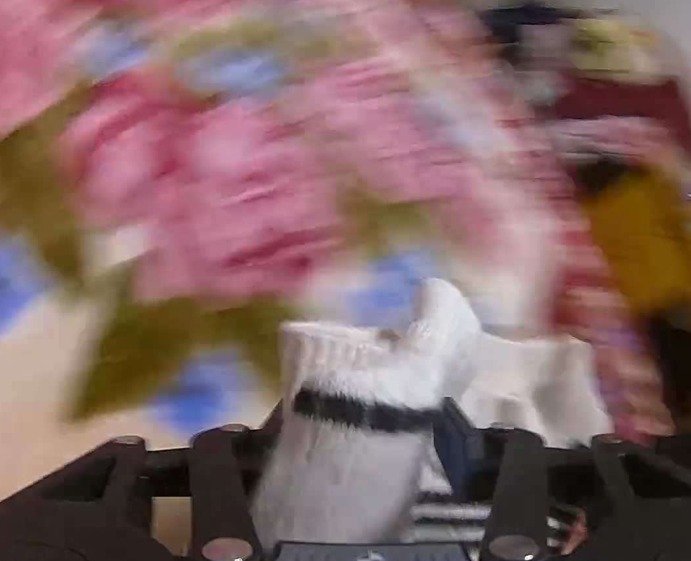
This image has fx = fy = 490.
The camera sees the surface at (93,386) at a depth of 216 millimetres.
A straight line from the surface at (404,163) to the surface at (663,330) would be 1330 millimetres long.
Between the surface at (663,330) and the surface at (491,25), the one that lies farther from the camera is the surface at (491,25).
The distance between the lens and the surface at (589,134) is 1477 millimetres.
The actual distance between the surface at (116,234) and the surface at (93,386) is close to 95 millimetres.
